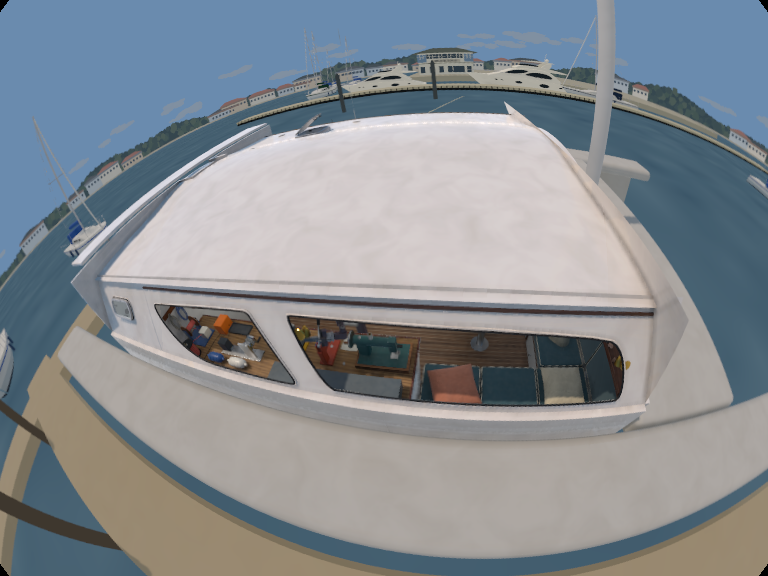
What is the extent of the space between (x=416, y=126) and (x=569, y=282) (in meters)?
2.991

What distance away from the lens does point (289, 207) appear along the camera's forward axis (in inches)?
93.66

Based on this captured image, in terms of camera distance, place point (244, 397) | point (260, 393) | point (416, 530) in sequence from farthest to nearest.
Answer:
point (244, 397) → point (260, 393) → point (416, 530)

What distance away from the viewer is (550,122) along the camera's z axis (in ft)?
55.410

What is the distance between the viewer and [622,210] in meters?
3.460

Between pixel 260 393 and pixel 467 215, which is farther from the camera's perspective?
pixel 260 393

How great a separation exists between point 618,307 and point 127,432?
8.363 m

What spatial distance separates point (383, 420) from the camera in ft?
6.225

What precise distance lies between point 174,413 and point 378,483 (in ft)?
6.770

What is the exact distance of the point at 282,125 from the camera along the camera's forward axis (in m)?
27.809

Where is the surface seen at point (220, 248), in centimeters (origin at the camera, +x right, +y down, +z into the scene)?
(-138.7, -33.5, 213.1)

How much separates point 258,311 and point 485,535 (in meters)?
2.110

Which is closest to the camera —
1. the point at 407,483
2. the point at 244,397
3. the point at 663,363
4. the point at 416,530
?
the point at 663,363

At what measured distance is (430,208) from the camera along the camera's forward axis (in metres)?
2.016

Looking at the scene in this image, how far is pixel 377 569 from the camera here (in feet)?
7.177

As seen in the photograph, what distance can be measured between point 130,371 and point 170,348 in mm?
1105

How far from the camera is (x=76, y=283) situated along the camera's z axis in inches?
84.13

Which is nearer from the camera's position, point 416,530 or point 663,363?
point 663,363

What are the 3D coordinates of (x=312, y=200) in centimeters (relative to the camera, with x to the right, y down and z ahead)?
(-63.2, -77.3, 238.5)

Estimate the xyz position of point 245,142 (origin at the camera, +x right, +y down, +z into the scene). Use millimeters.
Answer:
(-3106, -3263, 5297)

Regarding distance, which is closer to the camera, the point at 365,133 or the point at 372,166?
the point at 372,166

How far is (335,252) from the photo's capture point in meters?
1.818

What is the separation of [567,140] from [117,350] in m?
20.956
